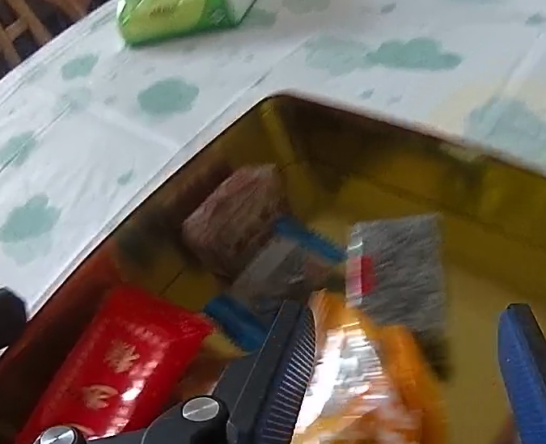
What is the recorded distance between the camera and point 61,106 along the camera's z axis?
0.45m

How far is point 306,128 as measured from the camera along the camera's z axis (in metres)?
0.26

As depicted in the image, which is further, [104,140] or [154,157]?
[104,140]

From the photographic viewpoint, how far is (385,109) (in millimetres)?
296

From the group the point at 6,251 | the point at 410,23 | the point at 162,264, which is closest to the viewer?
the point at 162,264

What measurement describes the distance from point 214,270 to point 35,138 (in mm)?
282

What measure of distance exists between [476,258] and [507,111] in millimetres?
110

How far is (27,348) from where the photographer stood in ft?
0.65

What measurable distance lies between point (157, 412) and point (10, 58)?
1233 millimetres

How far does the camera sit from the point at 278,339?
0.10 meters

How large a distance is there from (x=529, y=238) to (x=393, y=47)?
0.659 feet

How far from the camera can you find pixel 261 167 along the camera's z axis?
9.56 inches

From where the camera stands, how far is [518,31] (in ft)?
1.03

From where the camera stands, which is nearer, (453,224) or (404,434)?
(404,434)

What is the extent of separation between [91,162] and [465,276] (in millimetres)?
280

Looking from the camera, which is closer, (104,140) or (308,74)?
(308,74)

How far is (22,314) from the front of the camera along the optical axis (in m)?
0.16

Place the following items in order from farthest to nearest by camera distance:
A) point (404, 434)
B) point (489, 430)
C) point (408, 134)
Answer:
point (408, 134) → point (489, 430) → point (404, 434)

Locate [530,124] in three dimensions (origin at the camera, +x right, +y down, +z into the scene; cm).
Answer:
(14.4, -5.5, 25.1)

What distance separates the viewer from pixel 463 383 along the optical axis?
0.575 feet

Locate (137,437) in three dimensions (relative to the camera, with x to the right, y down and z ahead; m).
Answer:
(-0.026, 0.038, 0.082)

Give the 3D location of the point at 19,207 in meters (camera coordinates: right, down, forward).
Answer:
(-0.202, -0.007, 0.356)

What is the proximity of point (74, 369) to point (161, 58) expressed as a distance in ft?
1.06
